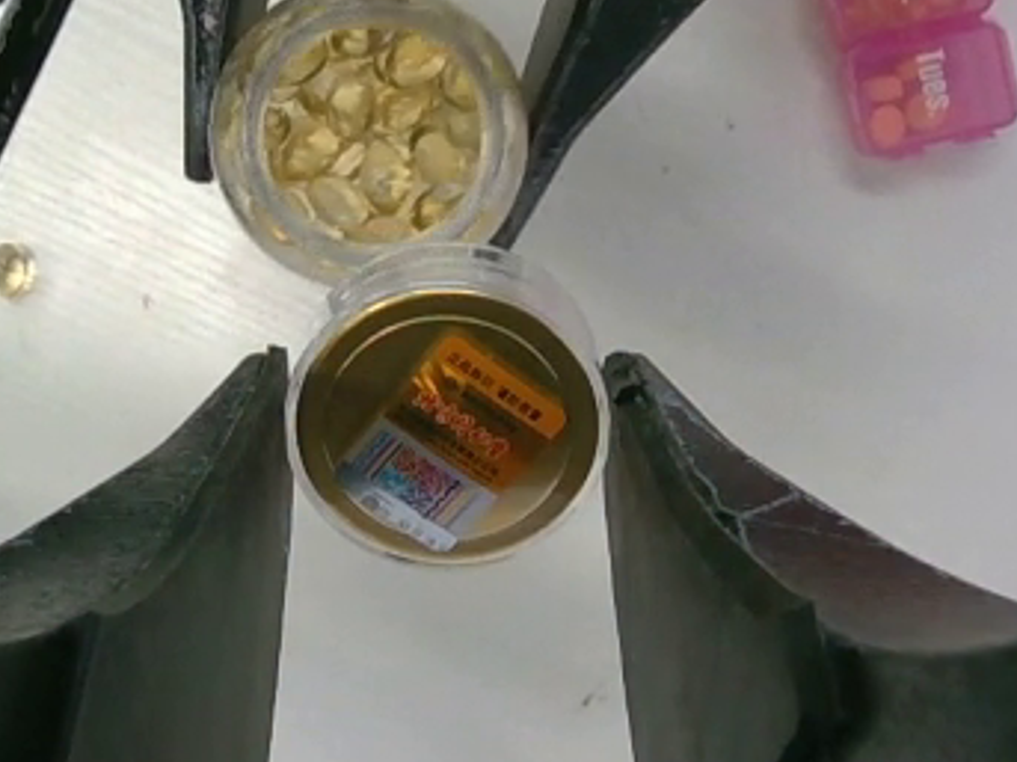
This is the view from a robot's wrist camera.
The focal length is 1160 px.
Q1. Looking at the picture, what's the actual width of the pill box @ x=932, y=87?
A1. 2.8 centimetres

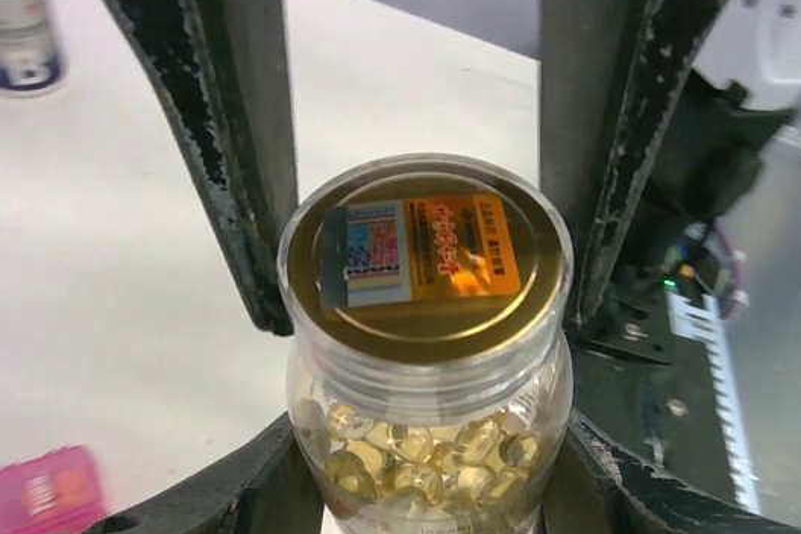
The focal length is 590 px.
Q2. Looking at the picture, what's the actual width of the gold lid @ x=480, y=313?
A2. 3.7 centimetres

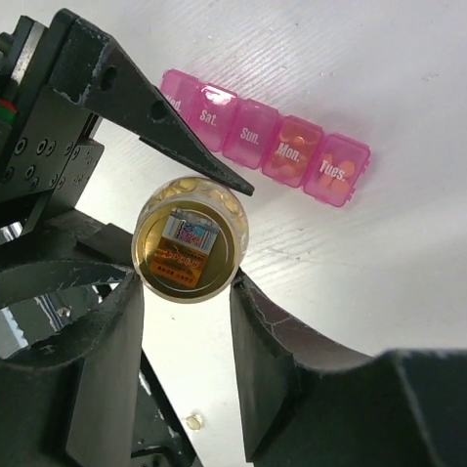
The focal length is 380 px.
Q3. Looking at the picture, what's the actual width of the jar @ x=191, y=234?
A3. 4.0 centimetres

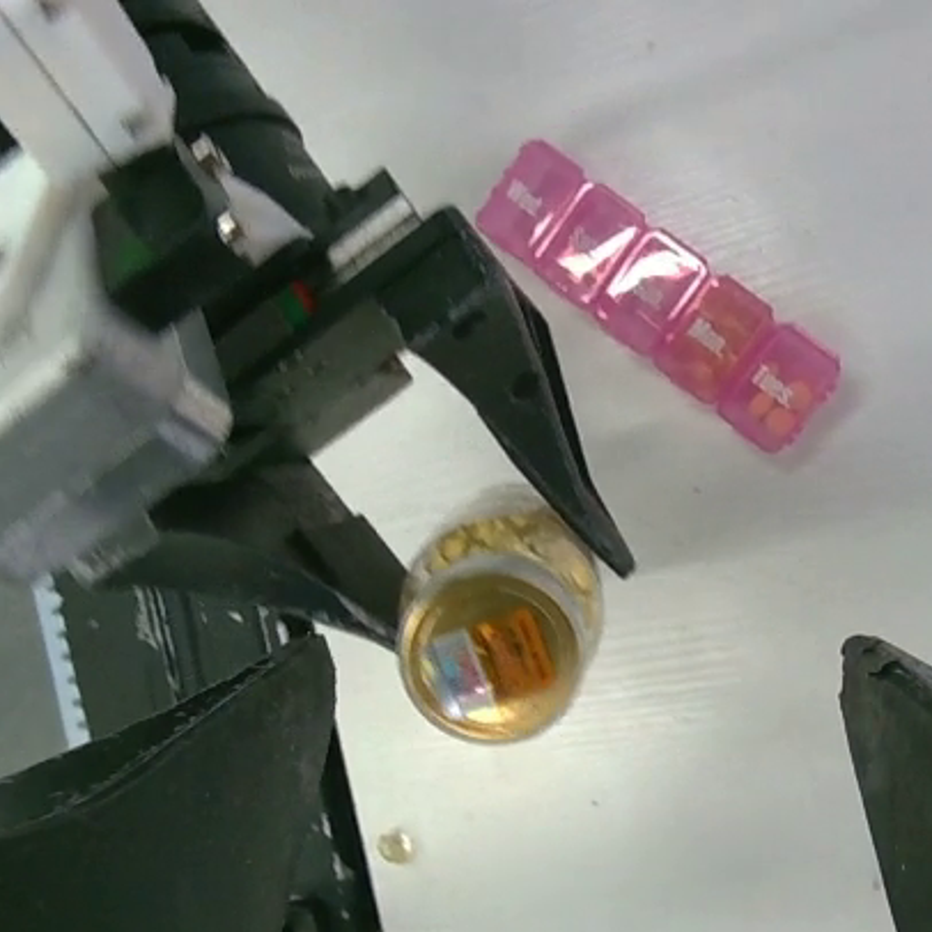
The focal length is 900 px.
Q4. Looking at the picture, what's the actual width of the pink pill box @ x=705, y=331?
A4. 4.0 centimetres

